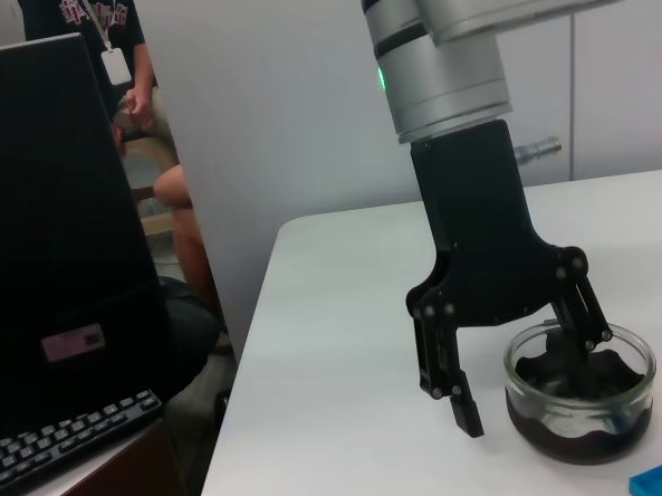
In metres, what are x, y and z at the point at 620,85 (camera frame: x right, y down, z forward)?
(0.268, -0.150, 0.633)

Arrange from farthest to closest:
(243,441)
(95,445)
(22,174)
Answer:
(95,445) > (22,174) > (243,441)

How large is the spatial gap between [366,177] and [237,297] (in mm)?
201

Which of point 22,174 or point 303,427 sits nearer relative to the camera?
point 303,427

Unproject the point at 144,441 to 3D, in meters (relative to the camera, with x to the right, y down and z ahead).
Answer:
(-0.204, 0.212, 0.744)

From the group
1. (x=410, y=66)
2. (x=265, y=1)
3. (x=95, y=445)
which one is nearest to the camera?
(x=410, y=66)

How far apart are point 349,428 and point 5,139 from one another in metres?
0.320

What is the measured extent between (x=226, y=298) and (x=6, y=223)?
0.899ft

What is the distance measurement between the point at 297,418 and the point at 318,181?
0.313 meters

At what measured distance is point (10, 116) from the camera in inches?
19.09

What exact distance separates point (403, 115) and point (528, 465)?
7.79 inches

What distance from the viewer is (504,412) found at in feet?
1.314

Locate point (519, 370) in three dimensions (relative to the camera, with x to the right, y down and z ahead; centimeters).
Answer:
(10.4, 6.8, 37.4)

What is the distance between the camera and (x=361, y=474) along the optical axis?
1.236ft

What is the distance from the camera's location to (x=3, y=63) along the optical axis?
1.520ft

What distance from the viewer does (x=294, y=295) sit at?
557mm

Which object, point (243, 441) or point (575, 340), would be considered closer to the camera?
point (575, 340)

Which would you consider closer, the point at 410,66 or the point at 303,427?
the point at 410,66

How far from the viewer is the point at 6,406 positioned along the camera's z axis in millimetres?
613

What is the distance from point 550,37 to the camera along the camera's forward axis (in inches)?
24.15

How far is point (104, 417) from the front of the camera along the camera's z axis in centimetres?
73.2

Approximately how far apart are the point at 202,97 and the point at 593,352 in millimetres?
439

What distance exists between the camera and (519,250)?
318 mm
